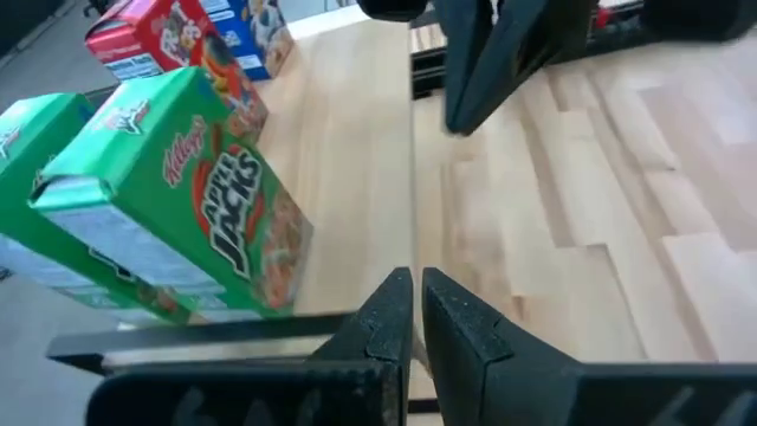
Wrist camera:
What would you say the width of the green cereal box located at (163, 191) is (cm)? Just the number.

7.4

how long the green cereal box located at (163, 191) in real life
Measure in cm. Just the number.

12.3

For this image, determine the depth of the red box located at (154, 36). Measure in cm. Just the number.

23.3

